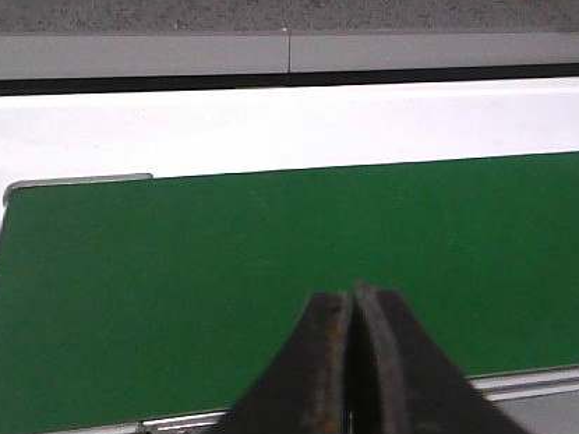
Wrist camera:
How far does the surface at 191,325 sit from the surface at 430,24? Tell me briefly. Straight line: 34.0 cm.
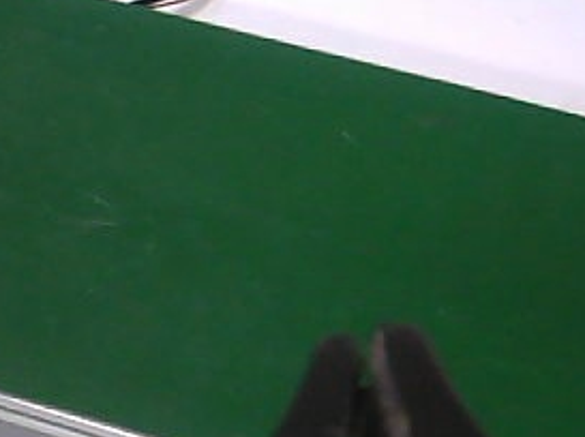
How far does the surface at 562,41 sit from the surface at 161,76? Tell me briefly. Straight line: 19.3 cm.
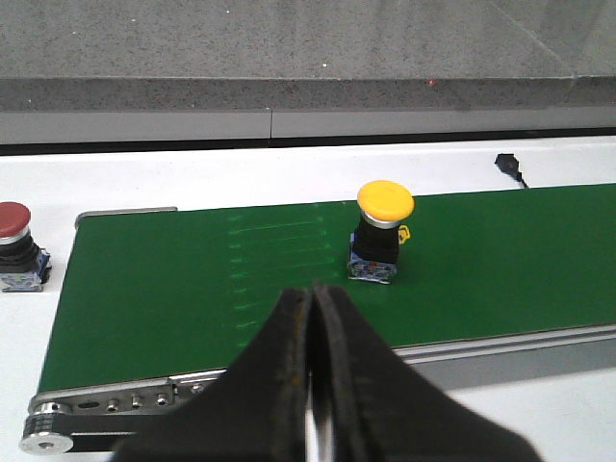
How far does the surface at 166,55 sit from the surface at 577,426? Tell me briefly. Straight line: 52.9 cm.
